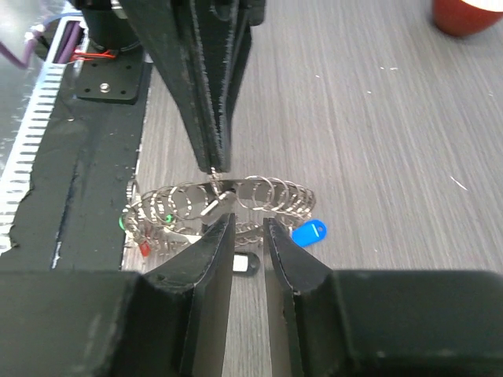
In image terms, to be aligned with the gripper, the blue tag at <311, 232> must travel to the left.
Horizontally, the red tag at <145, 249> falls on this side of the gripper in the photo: left
